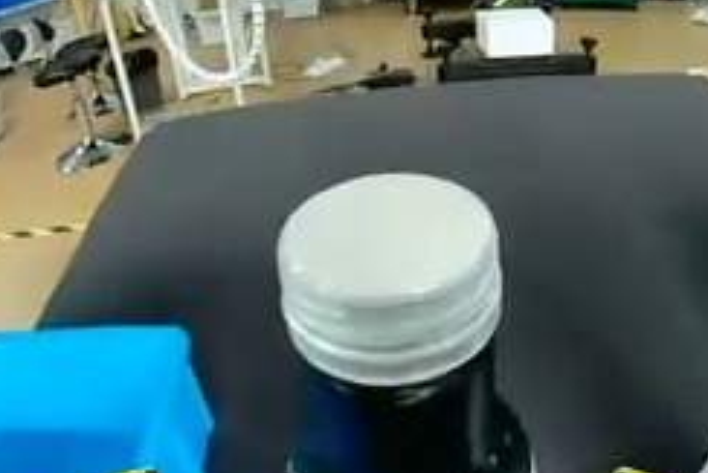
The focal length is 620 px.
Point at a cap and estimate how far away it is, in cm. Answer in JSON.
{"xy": [393, 285], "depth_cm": 9.6}
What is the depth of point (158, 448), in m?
0.23
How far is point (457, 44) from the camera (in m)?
2.71
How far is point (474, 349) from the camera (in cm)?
10.6
